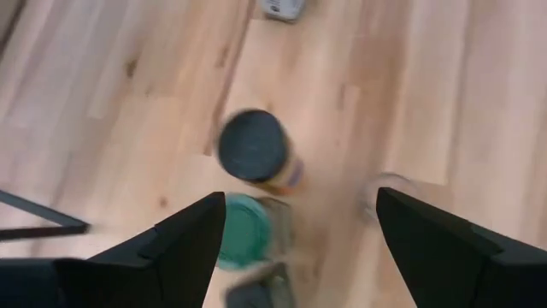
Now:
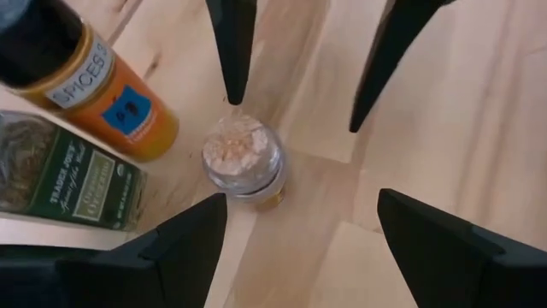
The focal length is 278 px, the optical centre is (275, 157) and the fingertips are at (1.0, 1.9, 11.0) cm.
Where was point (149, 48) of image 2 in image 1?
[261, 101]
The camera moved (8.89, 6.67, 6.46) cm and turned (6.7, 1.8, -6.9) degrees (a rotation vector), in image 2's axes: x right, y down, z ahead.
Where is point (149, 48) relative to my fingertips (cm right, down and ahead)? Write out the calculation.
Match in image 1: (261, 101)
Lens distortion: small
Without the rotation = (261, 101) rotated by (-6.7, -1.8, 6.9) degrees = (257, 132)
Shift in x = 257 − 149 = 108 px
Pixels from centre = 257 − 275 = -18 px
Depth = (focal length × move right − pixels from centre × move ahead) / shift = (278 × 8.89 − (-18) × 6.46) / 108 = (2471.42 − (-116.28)) / 108 = 2587.7 / 108 = 24.0 cm
Right of the camera ≈ -11.0 cm
Down from the camera ≈ -9.5 cm
From the fingertips = (right, down, depth) − fingertips = (-11.0, -9.5, 24.0) − (1.0, 1.9, 11.0) = (-12.0, -11.4, 13.0) cm
Between the fingers? no
